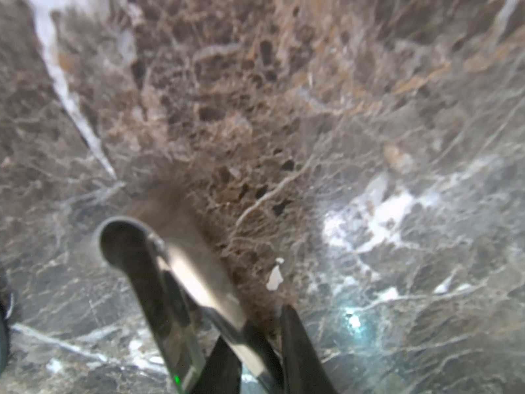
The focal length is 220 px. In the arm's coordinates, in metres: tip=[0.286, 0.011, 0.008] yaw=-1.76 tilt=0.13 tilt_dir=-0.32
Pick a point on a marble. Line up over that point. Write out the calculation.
Marble: pixel (363, 136)
Where the gripper would land: (263, 320)
Offset right in the picture ≈ 0.031 m
Offset up in the picture ≈ 0.073 m
Picture right, in the arm's axes = (cos(yaw), sin(yaw)) = (cos(-1.76), sin(-1.76)) = (-0.188, -0.982)
Picture up, in the arm's axes = (-sin(yaw), cos(yaw)) = (0.982, -0.188)
Move = offset right · picture right + offset up · picture up = 0.031 · (-0.188, -0.982) + 0.073 · (0.982, -0.188) = (0.066, -0.044) m
New position = tip + move = (0.286, 0.011) + (0.066, -0.044) = (0.352, -0.033) m
Length of the move = √(0.066² + (-0.044)²) = 0.079 m
Lined up to begin with (within 0.02 m)? 0.079 ≥ 0.02, so no
